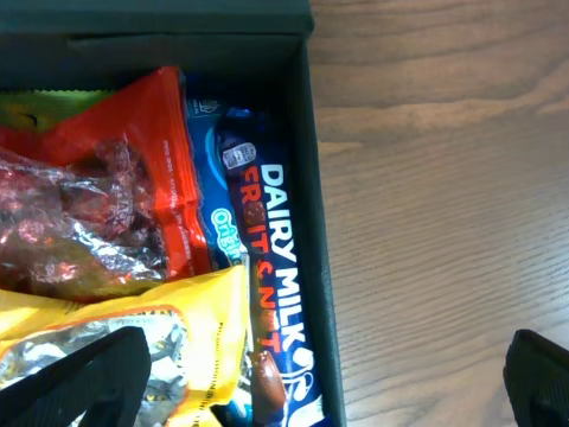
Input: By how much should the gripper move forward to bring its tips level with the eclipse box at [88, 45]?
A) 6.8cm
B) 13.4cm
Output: A
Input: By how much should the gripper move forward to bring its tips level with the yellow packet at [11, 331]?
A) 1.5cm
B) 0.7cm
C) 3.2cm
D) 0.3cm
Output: C
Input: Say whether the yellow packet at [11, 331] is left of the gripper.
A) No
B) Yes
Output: B
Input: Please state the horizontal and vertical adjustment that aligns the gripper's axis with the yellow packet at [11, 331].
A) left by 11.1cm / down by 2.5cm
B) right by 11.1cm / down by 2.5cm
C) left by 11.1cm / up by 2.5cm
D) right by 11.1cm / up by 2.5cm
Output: A
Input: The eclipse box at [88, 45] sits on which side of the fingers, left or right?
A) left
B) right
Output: A
